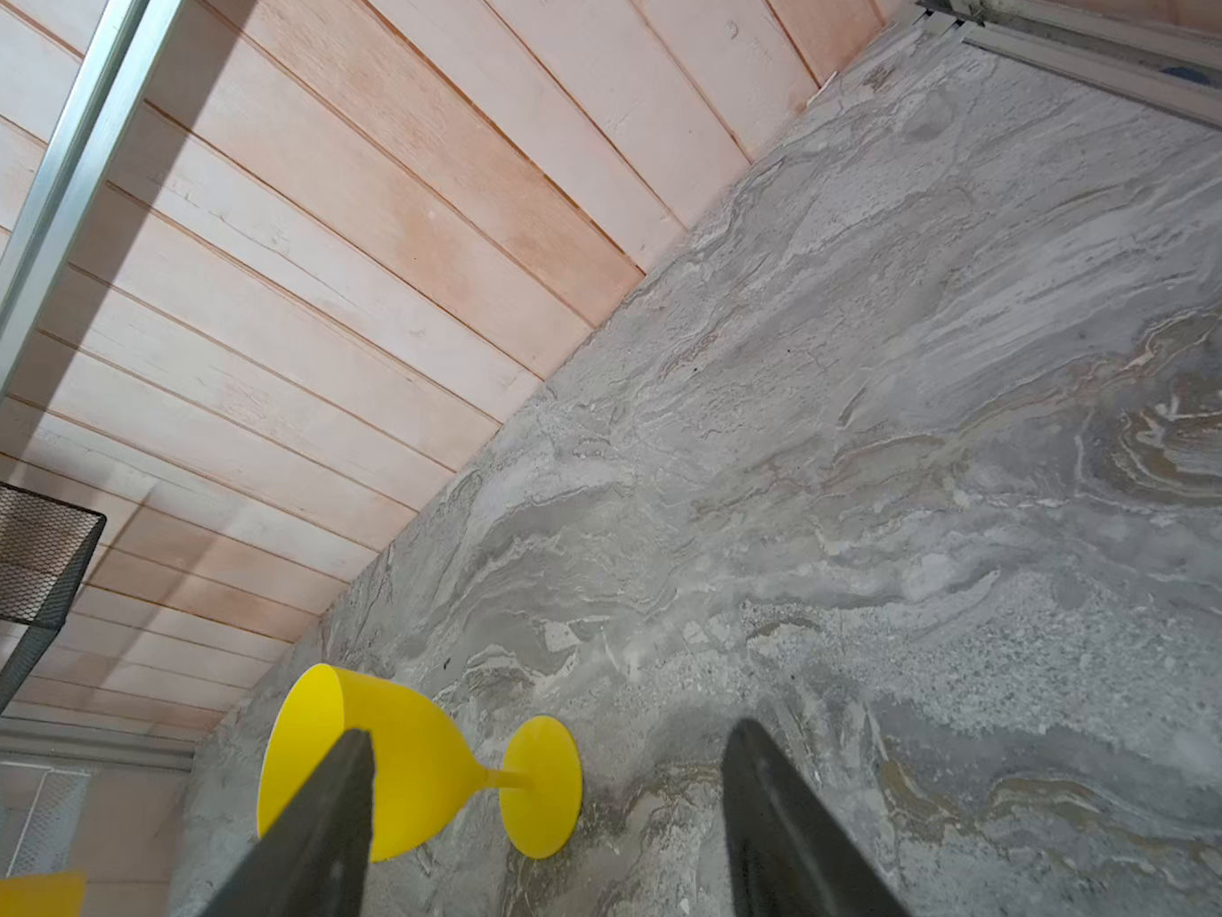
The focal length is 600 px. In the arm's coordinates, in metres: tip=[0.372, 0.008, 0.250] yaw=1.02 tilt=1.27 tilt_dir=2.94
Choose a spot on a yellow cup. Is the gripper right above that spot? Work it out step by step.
Yellow cup: at (428, 775)
Where the gripper would land: (1007, 855)
Gap right in the picture ≈ -0.215 m
Gap up in the picture ≈ 0.033 m
Picture right, in the arm's axes = (cos(yaw), sin(yaw)) = (cos(1.02), sin(1.02)) = (0.523, 0.852)
Picture up, in the arm's axes = (-sin(yaw), cos(yaw)) = (-0.852, 0.523)
Move = gap right × picture right + gap up × picture up = -0.215 × (0.523, 0.852) + 0.033 × (-0.852, 0.523) = (-0.141, -0.166) m
Goal = tip + move = (0.372, 0.008) + (-0.141, -0.166) = (0.231, -0.158) m
Distance to move = √((-0.141)² + (-0.166)²) = 0.218 m
Lined up (within 0.02 m)? 0.218 ≥ 0.02, so no
